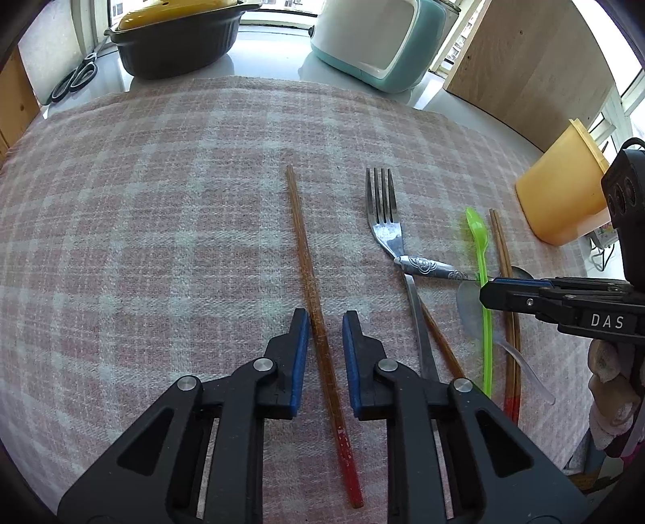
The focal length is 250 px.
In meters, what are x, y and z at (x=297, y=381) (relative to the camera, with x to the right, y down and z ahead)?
(-0.009, 0.042, 0.075)

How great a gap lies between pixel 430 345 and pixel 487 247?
0.370ft

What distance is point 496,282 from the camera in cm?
14.6

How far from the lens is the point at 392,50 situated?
0.622 feet

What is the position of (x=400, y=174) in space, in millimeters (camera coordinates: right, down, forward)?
(63, -65, 190)

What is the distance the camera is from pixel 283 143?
171mm

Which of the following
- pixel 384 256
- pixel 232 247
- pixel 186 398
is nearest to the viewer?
pixel 186 398

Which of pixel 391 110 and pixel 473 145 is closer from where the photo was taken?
pixel 391 110

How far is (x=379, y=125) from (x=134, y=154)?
8.50 inches

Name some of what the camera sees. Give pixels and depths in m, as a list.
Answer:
- checked cloth [161,202]: 0.130 m
- lone chopstick [310,274]: 0.136 m
- bare worktop [274,57]: 0.236 m

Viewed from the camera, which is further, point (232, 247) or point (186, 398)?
point (232, 247)

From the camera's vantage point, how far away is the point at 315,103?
0.663 feet

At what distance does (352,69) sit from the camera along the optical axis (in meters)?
0.234

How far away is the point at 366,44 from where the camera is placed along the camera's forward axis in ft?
0.651

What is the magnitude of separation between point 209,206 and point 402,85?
22.9 centimetres

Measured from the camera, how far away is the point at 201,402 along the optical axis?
2.38 inches

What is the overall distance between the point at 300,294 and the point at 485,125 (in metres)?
0.431

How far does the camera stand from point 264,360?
0.257ft
